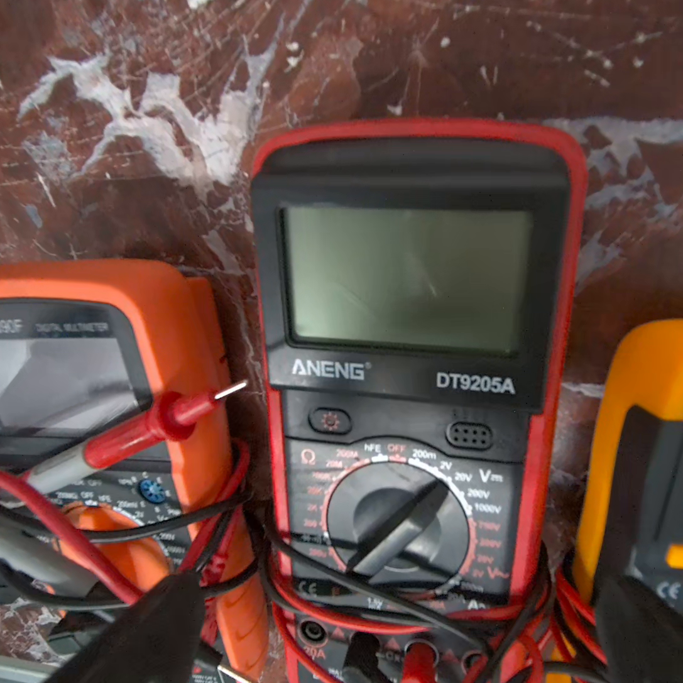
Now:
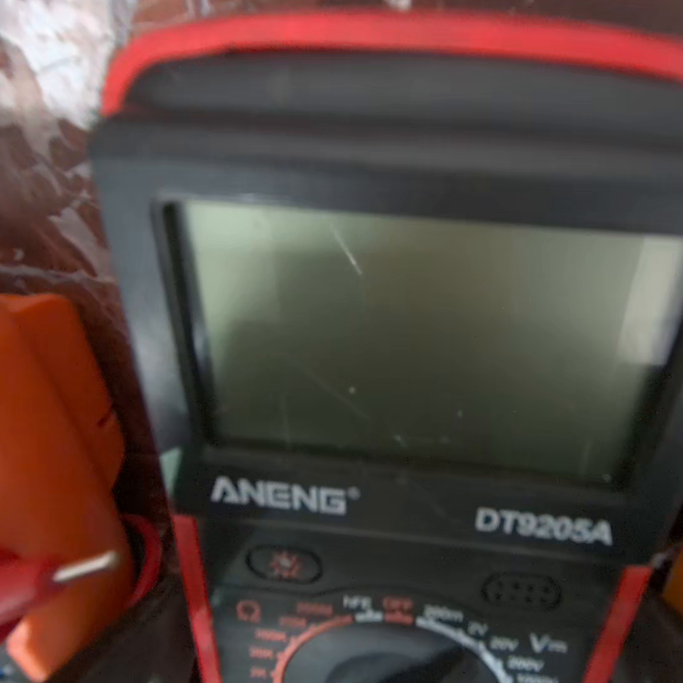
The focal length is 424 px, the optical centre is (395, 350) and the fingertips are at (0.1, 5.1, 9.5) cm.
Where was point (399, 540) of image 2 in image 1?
[394, 397]
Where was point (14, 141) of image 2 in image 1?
[188, 194]
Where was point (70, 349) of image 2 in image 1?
[209, 310]
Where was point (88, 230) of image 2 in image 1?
[222, 242]
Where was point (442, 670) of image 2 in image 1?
[425, 494]
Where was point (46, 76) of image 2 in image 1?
[209, 159]
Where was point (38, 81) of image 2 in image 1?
[205, 162]
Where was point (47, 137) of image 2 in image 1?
[206, 191]
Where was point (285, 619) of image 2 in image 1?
[330, 463]
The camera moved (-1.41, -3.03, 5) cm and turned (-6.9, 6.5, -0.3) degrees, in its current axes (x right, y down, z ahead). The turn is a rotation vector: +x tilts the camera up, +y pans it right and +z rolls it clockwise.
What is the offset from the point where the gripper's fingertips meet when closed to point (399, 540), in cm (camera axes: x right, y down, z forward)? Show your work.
Same point in image 1: (394, 397)
Lens distortion: small
With the camera's turn undone = (394, 397) rotated by (6.9, -6.5, 0.3) degrees = (346, 346)
Parallax in y = 346 - 540 = -194 px
Pixels from centre = 346 - 350 = -4 px
Depth = (focal length · move down - pixels from centre · move ahead) / parallax = (424 · (-3.03) - (-4) · 5) / (-194) = (-1284.72 - (-20)) / (-194) = -1264.72 / (-194) = 6.5 cm
Right of the camera ≈ 0.1 cm
Down from the camera ≈ 2.7 cm
From the fingertips = (right, down, depth) - fingertips = (0.1, 2.7, 6.5) - (0.1, 5.1, 9.5) = (0.0, -2.4, -3.0) cm
If I closed now, would that point be between the fingertips? no
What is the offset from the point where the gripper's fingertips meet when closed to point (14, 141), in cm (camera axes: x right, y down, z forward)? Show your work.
Same point in image 1: (188, 194)
Lens distortion: small
With the camera's turn undone = (188, 194) rotated by (6.9, -6.5, 0.3) degrees = (111, 118)
Parallax in x = 111 - 14 = 97 px
Pixels from centre = 111 - 395 = -284 px
Depth = (focal length · move right - pixels from centre · move ahead) / parallax = (424 · (-1.41) - (-284) · 5) / 97 = (-597.84 - (-1420)) / 97 = 822.16 / 97 = 8.5 cm
Right of the camera ≈ -7.6 cm
Down from the camera ≈ -3.9 cm
From the fingertips = (right, down, depth) - fingertips = (-7.6, -3.9, 8.5) - (0.1, 5.1, 9.5) = (-7.7, -9.0, -1.0) cm
If I closed now, would that point be between the fingertips? no
